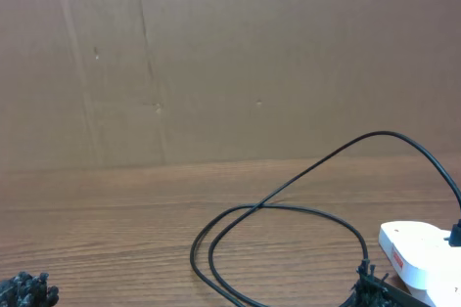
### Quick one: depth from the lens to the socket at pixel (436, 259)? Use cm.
26.7

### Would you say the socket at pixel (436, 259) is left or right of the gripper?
right

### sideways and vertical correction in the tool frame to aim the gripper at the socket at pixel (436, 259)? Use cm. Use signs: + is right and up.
(19.7, -10.6)

